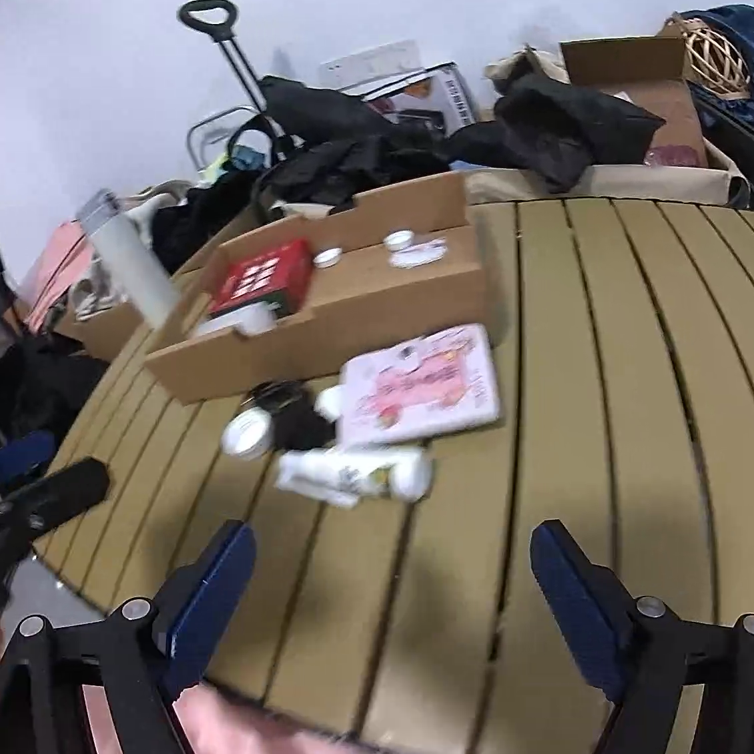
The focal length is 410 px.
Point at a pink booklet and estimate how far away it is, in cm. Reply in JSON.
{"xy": [424, 384], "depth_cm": 26.2}
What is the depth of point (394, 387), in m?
0.27
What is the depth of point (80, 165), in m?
0.98
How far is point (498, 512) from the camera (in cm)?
21.9
